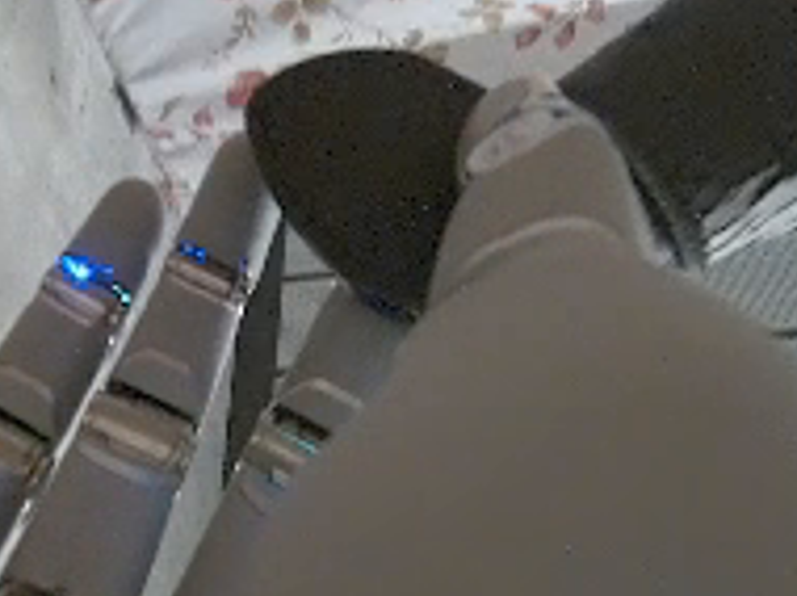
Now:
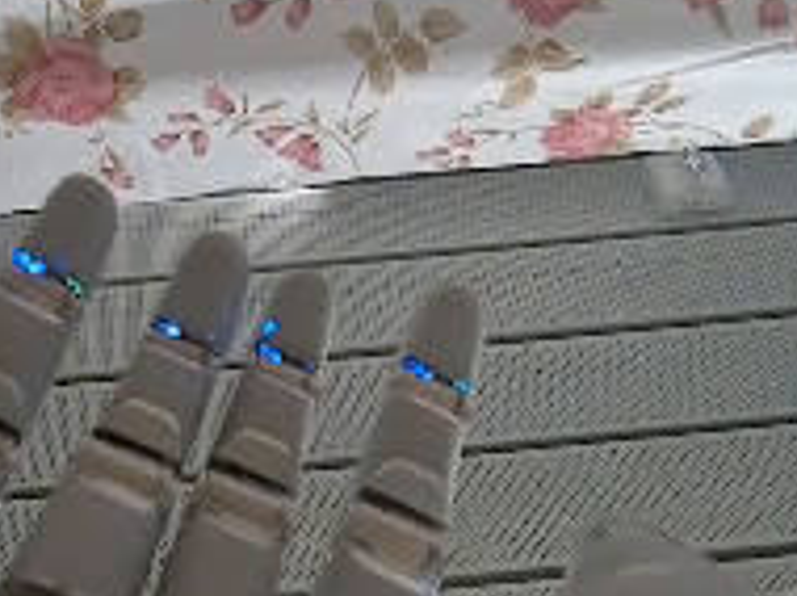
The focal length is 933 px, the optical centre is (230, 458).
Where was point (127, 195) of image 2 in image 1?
hidden
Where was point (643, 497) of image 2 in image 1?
out of view
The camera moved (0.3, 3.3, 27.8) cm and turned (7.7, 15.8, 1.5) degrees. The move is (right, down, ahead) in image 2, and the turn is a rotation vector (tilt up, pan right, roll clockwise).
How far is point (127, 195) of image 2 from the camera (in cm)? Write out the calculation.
Match in image 1: hidden, so can't triangulate
Depth by eye: about 64.1 cm
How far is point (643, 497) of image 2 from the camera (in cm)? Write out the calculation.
Match in image 1: out of view, so can't triangulate
Depth by eye: about 134.8 cm
